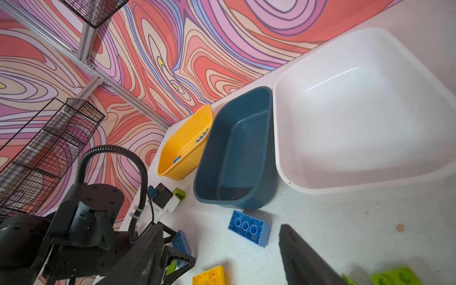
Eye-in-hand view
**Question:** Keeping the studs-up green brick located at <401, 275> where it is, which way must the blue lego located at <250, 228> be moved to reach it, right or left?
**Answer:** right

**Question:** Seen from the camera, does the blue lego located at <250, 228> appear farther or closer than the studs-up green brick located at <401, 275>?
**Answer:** farther

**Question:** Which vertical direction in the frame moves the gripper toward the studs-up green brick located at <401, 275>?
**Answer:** down

